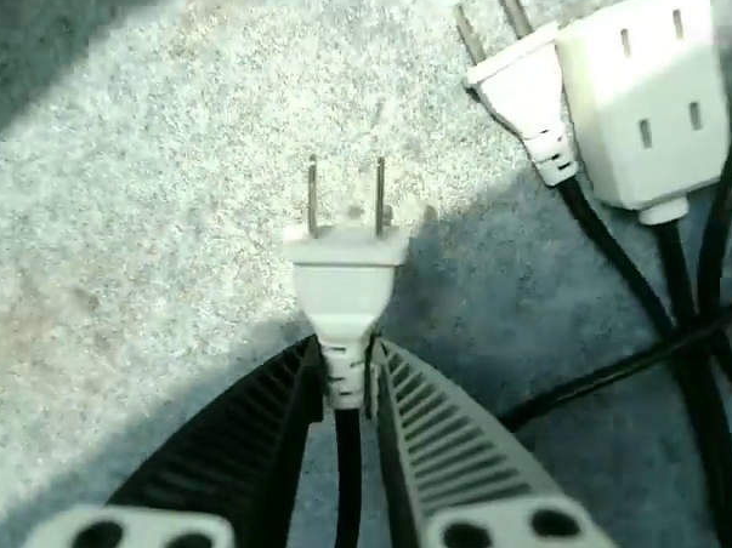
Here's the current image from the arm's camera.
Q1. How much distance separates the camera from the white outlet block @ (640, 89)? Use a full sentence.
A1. The white outlet block @ (640, 89) has a depth from the camera of 5.0 inches.

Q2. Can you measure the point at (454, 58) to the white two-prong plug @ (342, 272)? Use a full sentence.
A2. The estimated distance from the white two-prong plug @ (342, 272) to the point at (454, 58) is 2.7 inches.

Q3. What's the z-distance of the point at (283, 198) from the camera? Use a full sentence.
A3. Looking through the camera, the point at (283, 198) is about 6.3 inches away.

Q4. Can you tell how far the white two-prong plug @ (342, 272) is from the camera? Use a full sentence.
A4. The depth at the white two-prong plug @ (342, 272) is 4.8 inches.

